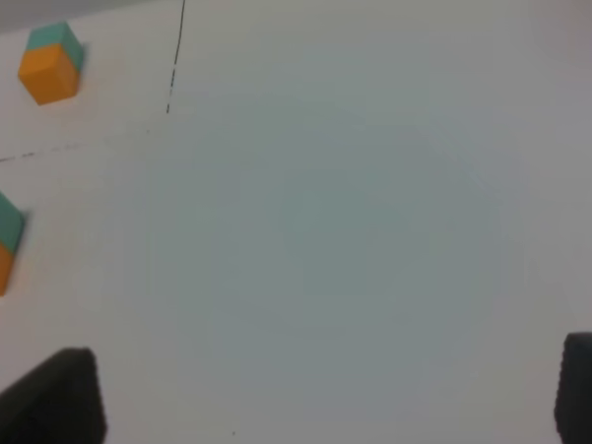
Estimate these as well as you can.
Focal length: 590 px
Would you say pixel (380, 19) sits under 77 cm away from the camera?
Yep
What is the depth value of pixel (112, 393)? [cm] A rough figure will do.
Approx. 40 cm
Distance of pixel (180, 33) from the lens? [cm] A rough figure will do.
Approx. 64 cm
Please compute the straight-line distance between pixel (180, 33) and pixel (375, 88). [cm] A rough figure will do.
Approx. 25 cm
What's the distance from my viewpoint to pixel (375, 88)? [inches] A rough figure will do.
Approx. 20 in
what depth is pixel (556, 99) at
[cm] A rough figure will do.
Approx. 46 cm
